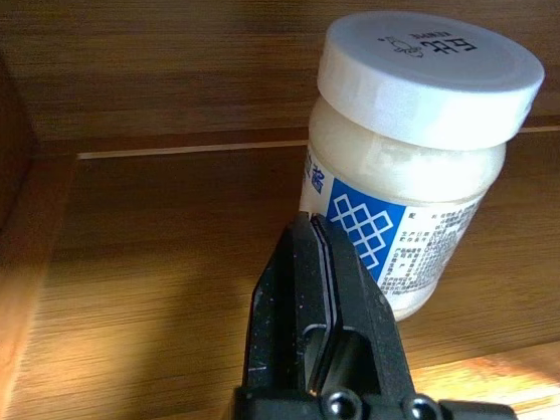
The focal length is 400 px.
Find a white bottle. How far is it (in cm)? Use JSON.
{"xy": [426, 94], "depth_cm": 9.0}
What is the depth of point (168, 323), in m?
0.15
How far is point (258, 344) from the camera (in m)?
0.07
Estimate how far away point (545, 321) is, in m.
0.16
